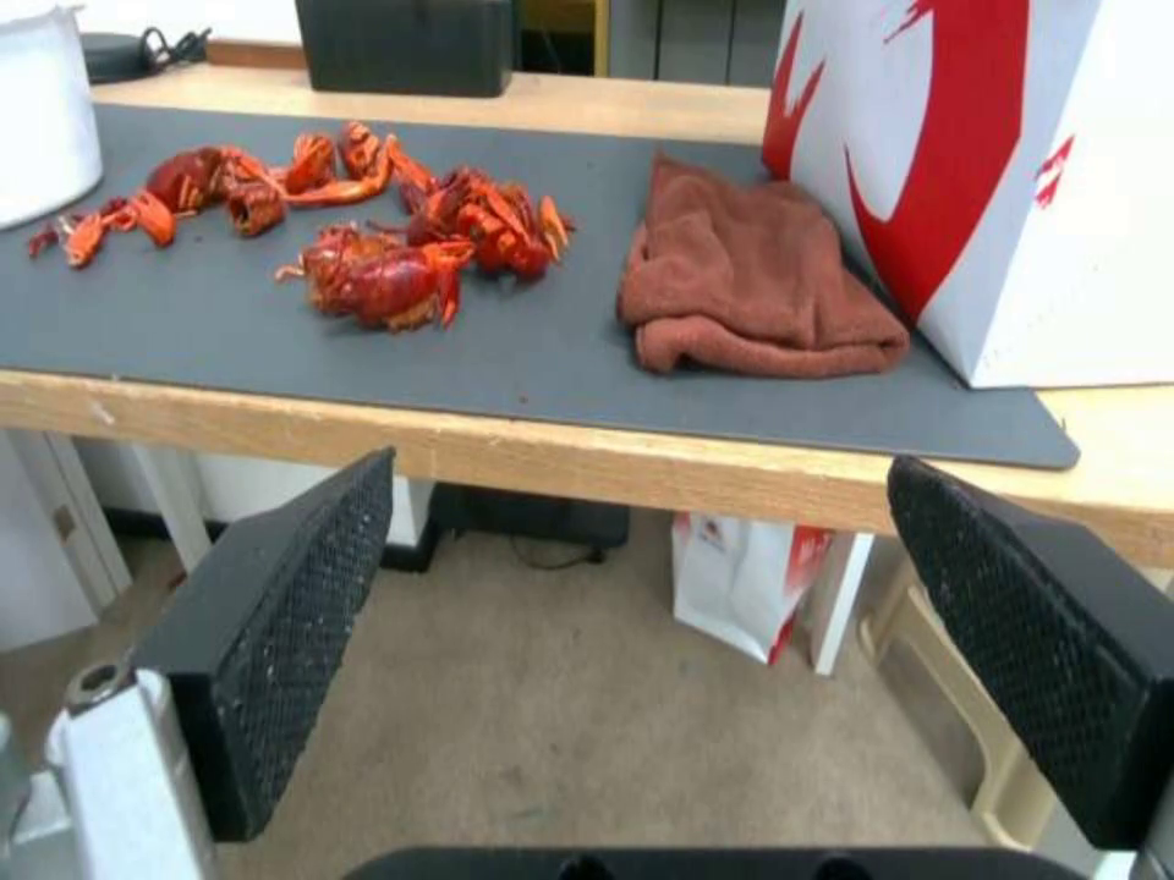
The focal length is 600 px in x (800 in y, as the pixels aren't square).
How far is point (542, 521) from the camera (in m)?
1.346
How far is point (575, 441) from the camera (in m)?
0.254
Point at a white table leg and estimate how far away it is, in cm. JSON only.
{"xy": [838, 588], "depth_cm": 109.9}
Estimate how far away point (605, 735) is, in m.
1.069
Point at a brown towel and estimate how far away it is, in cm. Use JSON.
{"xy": [735, 282], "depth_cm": 30.4}
